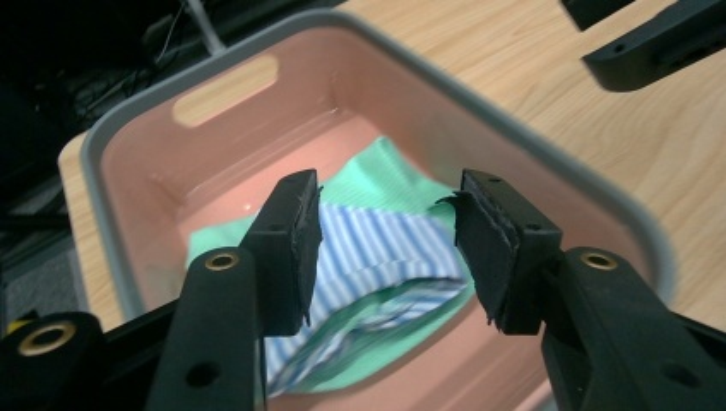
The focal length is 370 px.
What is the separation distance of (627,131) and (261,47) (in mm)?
277

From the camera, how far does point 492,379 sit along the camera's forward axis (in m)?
0.197

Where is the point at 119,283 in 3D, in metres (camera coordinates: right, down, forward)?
(-0.107, 0.034, 0.161)

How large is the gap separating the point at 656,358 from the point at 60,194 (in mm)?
1591

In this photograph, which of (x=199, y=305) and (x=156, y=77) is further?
(x=156, y=77)

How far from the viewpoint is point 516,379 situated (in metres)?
0.195

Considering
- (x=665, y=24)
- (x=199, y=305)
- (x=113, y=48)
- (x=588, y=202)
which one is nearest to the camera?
(x=199, y=305)

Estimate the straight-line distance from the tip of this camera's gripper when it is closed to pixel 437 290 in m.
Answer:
0.106

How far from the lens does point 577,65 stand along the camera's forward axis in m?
0.324

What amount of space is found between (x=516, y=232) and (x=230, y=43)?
6.111 ft

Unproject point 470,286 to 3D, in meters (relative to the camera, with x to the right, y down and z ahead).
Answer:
(0.060, 0.046, 0.209)

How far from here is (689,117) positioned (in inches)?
10.87

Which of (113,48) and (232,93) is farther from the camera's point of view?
(113,48)

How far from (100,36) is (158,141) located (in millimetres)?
1451

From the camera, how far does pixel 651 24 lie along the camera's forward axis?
0.121 meters

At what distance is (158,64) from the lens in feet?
5.318

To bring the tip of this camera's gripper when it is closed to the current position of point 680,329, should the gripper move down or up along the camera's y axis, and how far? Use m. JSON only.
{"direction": "down", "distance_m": 0.016}

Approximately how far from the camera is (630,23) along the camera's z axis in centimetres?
34.5

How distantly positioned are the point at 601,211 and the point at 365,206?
131 mm

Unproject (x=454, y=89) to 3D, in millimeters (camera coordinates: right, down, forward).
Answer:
(50, -63, 203)

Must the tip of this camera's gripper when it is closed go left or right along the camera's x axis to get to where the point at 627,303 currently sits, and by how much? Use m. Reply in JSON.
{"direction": "right", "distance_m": 0.032}

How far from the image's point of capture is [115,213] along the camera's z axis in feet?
0.648

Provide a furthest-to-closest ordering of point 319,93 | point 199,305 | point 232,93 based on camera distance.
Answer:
point 319,93, point 232,93, point 199,305

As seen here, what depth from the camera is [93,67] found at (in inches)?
57.81

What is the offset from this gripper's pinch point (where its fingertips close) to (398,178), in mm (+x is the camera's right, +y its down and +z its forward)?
(13, -19, 132)

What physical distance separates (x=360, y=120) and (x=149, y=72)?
1.651 meters

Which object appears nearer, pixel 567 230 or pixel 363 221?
pixel 567 230
